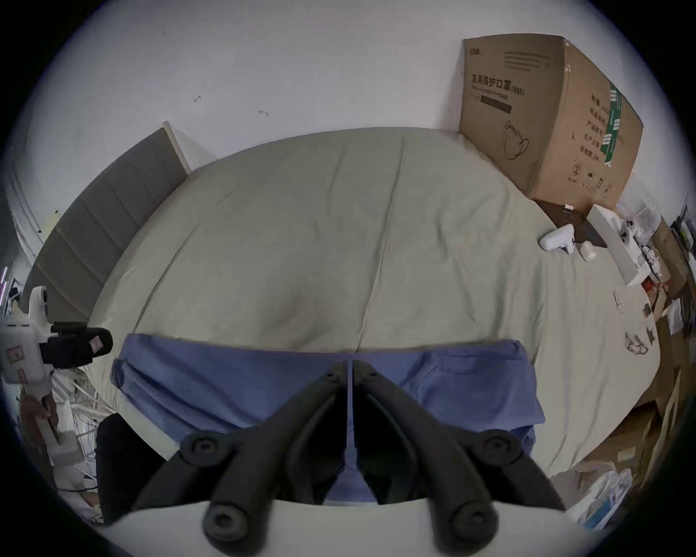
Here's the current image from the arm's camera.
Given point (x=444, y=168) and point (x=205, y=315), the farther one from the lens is point (x=444, y=168).
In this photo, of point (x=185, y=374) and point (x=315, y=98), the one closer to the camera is point (x=185, y=374).
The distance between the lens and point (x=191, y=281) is 34 cm.
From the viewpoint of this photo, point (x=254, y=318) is 27 cm away.
